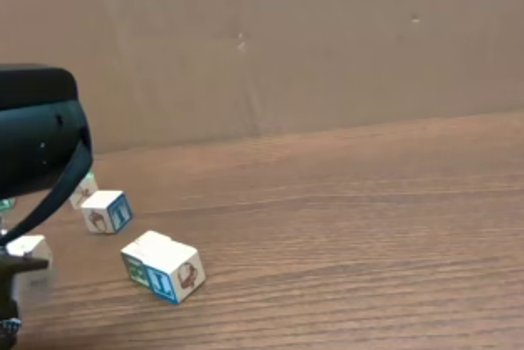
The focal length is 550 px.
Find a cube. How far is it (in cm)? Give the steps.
Pixel: (106, 208)
Edge pixels: (82, 212), (131, 212)
Apparent size = 131 − 82 = 49 px
Physical size ≈ 4.5 cm
Depth = focal length × physical size / apparent size = 550 × 4.5 / 49 = 50.5 cm
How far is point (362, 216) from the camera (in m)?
0.46
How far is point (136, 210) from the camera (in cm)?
54.6
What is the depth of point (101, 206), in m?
0.50
